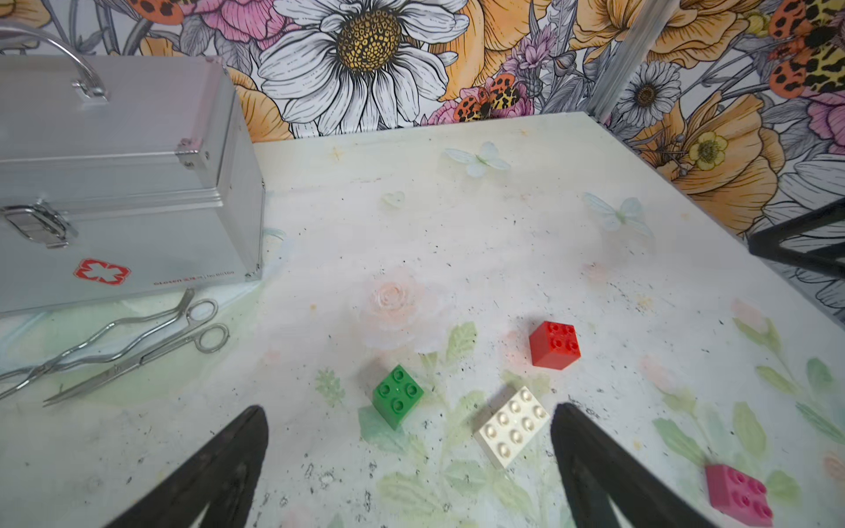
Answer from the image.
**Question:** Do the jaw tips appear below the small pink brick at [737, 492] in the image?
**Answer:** No

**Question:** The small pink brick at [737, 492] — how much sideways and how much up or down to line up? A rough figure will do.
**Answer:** 11 inches to the right; 8 inches down

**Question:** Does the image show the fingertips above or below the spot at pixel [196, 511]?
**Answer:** Above

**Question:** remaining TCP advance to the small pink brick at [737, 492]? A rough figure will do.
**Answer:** 3 inches

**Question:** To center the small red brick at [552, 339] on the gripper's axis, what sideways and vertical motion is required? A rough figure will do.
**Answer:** 5 inches to the right; 5 inches down

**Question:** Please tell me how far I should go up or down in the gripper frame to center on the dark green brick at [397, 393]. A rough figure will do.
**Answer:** 5 inches down

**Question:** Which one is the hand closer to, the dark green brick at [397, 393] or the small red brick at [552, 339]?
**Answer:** The dark green brick

